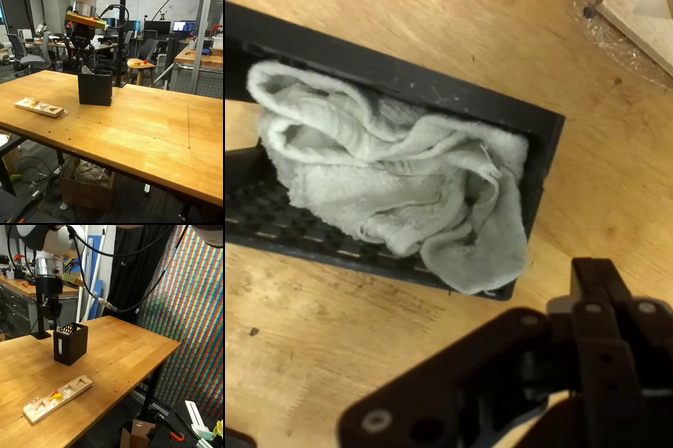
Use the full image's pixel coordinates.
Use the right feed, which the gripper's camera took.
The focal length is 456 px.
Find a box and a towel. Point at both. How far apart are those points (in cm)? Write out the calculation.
Box: pixel (411, 81), depth ~ 16.0 cm
Towel: pixel (397, 181), depth ~ 20.4 cm
Difference in the image plane ~ 3.4 cm
Depth difference = 20.4 - 16.0 = 4.4 cm
Distance = sqrt(difference in the image plane**2 + depth difference**2) = sqrt(3.4**2 + 4.4**2) = 5.6 cm
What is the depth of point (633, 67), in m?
0.31
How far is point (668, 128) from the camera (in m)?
0.33
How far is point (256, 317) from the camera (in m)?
0.30
